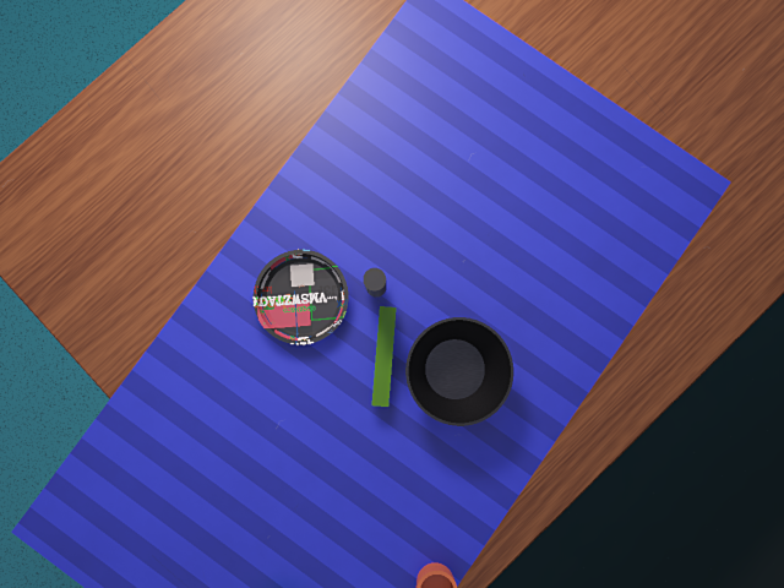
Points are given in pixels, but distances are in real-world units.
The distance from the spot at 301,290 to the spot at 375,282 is 0.099 m.
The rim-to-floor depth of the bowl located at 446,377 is 0.037 m.
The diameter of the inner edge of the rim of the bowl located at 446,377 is 0.091 m.
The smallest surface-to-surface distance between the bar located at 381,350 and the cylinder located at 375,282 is 0.010 m.
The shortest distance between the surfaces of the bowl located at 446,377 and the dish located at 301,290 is 0.073 m.
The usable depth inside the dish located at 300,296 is 0.011 m.
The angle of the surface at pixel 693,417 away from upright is 0°.
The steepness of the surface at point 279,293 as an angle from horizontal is 0°.
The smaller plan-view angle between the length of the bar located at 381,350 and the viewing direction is 1°.
